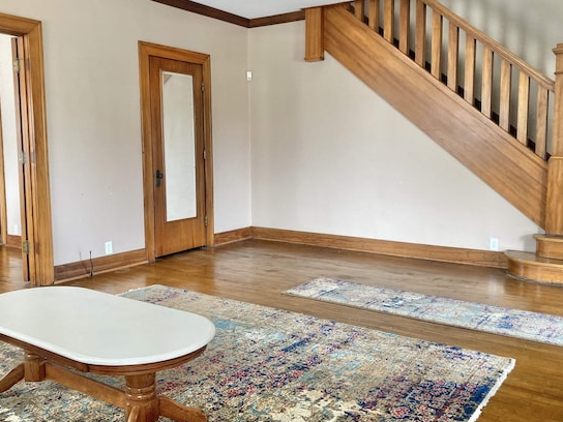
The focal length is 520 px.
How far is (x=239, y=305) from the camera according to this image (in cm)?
388

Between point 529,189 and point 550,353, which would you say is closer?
point 550,353

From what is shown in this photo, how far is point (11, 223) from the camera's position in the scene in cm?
635

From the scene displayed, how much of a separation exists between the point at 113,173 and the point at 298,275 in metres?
2.06

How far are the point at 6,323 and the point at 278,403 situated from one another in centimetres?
123

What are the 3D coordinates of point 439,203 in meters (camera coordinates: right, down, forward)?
(1.68, -0.08, 5.53)

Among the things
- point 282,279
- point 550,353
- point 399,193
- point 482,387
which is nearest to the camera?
point 482,387

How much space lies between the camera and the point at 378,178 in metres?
5.86

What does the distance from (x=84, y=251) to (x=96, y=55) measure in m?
1.85

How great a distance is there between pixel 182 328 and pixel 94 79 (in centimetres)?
349

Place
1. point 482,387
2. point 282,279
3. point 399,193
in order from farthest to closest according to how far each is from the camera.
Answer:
point 399,193 → point 282,279 → point 482,387

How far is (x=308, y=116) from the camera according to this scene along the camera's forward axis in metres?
6.29

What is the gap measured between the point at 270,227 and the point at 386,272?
7.05ft

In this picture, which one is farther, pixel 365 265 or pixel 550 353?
pixel 365 265

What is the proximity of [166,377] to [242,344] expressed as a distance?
57 centimetres

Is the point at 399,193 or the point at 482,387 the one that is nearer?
the point at 482,387

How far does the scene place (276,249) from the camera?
6.13 m

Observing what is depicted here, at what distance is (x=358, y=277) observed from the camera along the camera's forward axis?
188 inches

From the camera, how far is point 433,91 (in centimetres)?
533

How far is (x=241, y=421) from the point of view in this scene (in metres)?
2.25

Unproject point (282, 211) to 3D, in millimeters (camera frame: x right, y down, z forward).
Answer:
(7, 5, 6650)

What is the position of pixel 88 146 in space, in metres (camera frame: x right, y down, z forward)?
(-1.80, -0.60, 4.80)

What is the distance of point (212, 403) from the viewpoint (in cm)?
240
